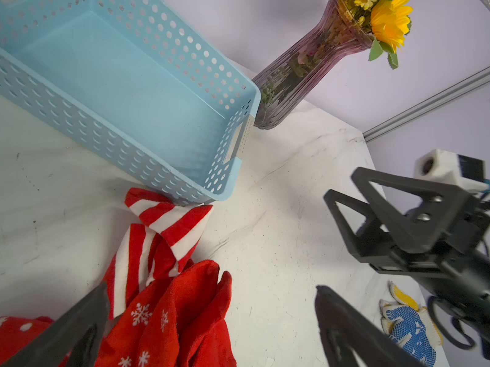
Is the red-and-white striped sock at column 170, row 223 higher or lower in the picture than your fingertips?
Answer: higher
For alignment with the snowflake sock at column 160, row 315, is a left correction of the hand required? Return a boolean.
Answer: true
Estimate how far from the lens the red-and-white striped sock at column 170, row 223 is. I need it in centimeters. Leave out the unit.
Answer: 21.7
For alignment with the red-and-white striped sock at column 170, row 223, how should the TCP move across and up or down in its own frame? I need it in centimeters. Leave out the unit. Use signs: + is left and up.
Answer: (4.7, -4.7)
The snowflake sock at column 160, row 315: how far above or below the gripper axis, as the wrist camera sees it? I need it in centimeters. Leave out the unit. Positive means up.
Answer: -9.9
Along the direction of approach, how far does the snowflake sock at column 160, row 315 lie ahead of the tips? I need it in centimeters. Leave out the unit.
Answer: 5.3
